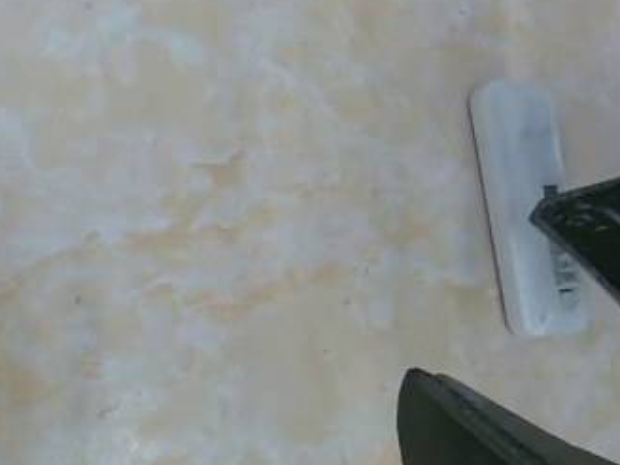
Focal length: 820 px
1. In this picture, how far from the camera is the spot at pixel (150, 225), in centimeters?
It's about 33 centimeters away.
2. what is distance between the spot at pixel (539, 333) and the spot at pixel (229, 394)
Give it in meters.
Estimated: 0.18 meters.
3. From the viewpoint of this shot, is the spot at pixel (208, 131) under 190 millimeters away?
no
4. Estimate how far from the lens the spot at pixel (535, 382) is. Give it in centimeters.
It's roughly 44 centimeters from the lens.
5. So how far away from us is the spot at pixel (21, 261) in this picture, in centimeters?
30 centimeters from the camera.
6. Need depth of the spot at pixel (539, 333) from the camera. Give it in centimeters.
44 centimeters from the camera.
